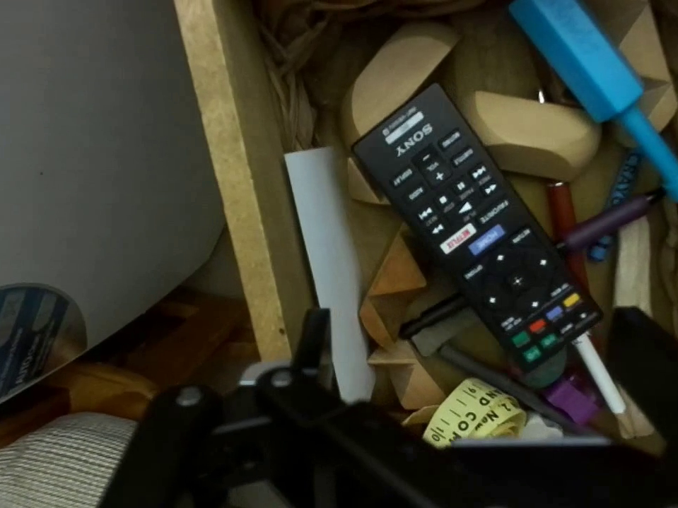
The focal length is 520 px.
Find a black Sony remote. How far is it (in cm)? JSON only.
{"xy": [478, 226], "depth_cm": 21.3}
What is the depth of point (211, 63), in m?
0.149
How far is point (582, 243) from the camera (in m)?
0.237
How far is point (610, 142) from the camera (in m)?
0.249
